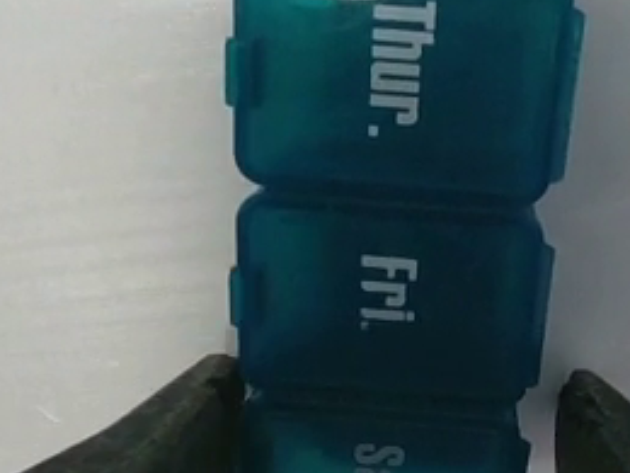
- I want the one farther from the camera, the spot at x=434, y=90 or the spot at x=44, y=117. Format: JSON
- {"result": "spot at x=44, y=117"}
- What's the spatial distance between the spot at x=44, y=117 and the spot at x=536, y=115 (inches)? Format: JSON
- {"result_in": 2.8}
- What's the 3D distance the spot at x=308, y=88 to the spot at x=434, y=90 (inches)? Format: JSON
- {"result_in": 0.6}
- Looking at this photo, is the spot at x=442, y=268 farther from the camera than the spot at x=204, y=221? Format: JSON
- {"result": false}
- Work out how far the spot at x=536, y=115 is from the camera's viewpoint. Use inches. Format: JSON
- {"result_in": 4.4}
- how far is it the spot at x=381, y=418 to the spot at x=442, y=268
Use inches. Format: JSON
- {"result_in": 0.9}
